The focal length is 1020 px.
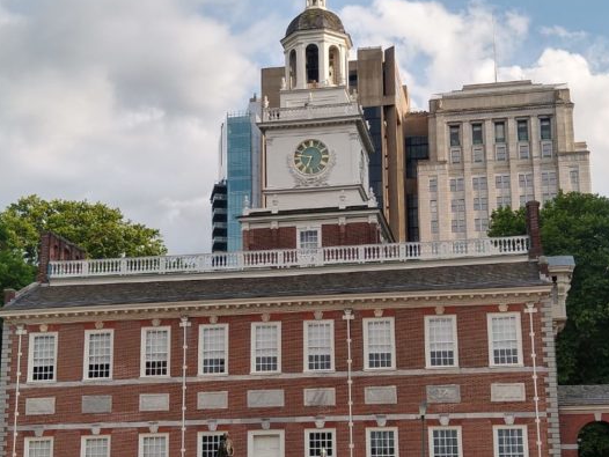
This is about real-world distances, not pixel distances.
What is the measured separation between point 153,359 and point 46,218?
27.5m

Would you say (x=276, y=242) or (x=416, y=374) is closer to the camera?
(x=416, y=374)

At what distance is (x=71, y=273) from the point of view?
4567 centimetres

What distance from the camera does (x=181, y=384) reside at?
4104 cm

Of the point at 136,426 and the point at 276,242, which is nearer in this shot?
the point at 136,426

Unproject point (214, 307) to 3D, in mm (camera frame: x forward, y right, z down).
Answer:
(41520, -3669, 3229)

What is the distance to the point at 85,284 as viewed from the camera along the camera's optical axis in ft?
147

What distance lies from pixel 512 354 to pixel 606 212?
2284 centimetres

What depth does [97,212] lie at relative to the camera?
6631 cm

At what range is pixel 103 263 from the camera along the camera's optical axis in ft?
152

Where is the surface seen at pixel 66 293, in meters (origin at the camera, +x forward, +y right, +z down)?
(44.12, -10.33, 2.83)

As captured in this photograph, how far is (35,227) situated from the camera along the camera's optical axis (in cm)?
6551

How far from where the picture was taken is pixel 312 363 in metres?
40.7

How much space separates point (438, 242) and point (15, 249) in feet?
101

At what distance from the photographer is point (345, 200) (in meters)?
48.8

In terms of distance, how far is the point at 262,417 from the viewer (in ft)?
132

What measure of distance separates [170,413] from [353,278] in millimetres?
9316

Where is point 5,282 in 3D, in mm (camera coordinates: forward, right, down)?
(55551, -16348, 2987)

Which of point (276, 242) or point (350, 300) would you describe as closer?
point (350, 300)

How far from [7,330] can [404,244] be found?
17340 millimetres

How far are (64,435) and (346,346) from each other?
12151 millimetres
